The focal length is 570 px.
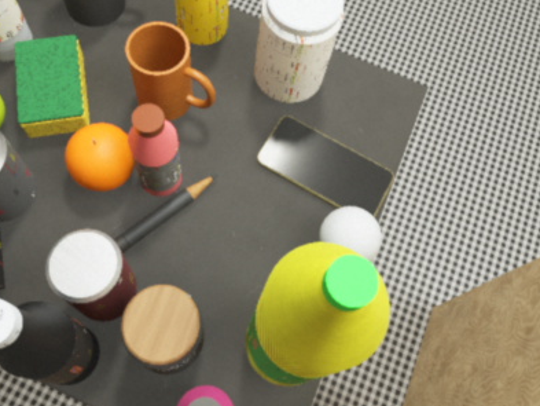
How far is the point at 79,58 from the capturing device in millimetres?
673

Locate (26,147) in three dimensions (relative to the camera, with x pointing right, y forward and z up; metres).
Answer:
(-0.287, 0.664, 0.065)

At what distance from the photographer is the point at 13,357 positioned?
0.426 metres

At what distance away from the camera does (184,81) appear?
2.090ft

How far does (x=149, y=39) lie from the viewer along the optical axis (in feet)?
2.087

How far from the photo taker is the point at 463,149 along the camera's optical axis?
1.765 m

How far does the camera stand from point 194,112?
2.298 ft

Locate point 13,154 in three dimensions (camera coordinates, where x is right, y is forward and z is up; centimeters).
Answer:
(-26.0, 56.9, 4.9)

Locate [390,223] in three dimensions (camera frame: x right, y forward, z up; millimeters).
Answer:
(345, 1661, -56)

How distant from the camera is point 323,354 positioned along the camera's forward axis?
1.228 feet

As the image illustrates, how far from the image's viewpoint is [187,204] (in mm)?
648

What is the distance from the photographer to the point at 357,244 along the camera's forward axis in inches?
23.52
